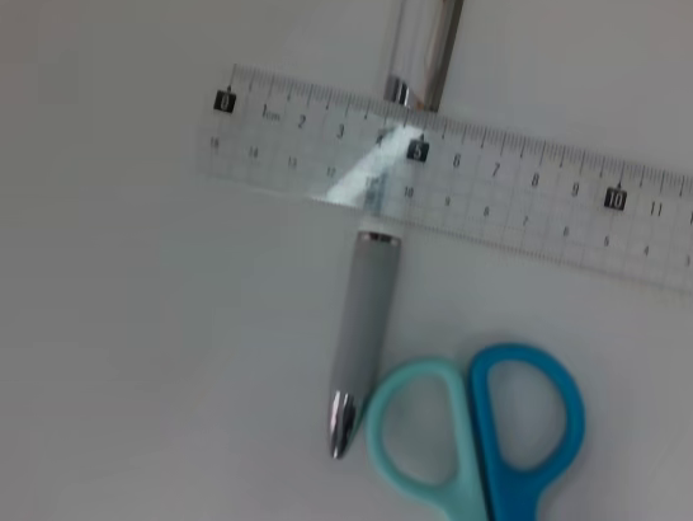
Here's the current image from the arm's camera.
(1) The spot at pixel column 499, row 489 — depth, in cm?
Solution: 19.0
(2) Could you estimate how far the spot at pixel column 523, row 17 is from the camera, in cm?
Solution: 20.2
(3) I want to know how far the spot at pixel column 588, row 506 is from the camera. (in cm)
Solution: 19.3
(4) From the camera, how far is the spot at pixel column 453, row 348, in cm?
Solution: 19.8
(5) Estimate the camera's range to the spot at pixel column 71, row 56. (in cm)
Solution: 20.9
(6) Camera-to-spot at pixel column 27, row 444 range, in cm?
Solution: 20.3
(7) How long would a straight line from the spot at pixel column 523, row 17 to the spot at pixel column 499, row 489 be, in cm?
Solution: 12.0
